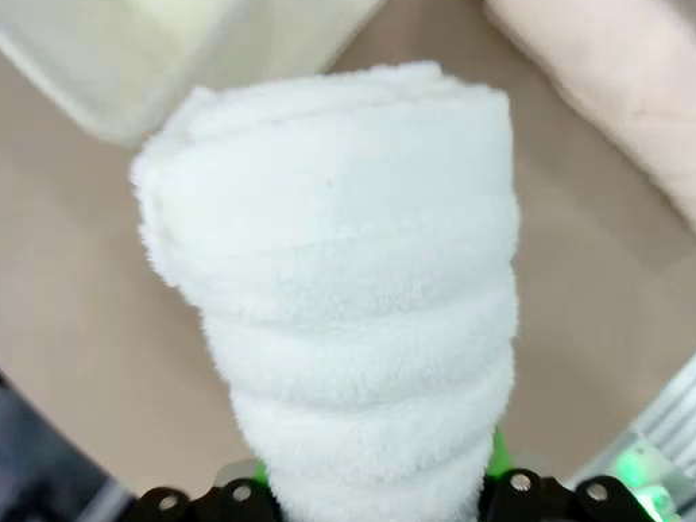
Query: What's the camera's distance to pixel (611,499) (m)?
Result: Somewhere near 0.08 m.
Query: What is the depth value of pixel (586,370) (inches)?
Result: I'd say 12 in.
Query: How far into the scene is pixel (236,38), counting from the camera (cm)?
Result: Estimated at 17 cm.
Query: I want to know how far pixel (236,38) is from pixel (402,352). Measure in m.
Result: My estimate is 0.14 m.
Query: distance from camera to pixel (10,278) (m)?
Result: That's 0.35 m.
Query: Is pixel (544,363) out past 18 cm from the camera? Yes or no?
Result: yes
